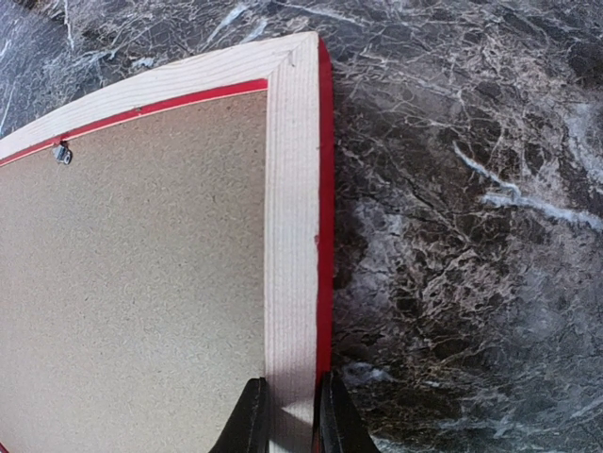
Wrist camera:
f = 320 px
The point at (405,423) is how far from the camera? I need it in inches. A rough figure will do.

The distance between the lens and the point at (405,423) is 4 inches.

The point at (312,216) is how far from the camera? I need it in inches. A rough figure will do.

The distance between the lens and the point at (312,216) is 4 inches.

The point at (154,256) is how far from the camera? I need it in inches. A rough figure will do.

The distance between the lens and the point at (154,256) is 5 inches.

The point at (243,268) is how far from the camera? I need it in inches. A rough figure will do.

The distance between the lens and the point at (243,268) is 4 inches.

